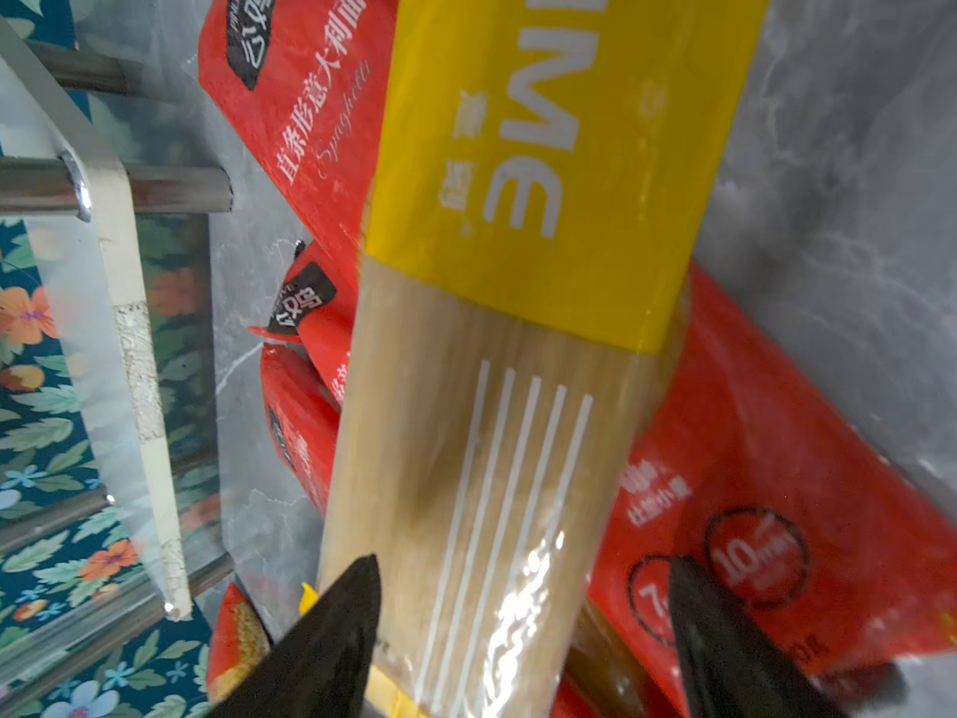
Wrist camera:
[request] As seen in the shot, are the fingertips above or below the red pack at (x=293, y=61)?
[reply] below
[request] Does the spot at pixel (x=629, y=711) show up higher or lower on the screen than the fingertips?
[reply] lower
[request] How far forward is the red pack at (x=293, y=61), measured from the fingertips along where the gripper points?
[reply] about 9.9 cm
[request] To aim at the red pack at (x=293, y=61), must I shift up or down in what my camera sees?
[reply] up
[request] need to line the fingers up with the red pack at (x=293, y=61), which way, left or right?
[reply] left
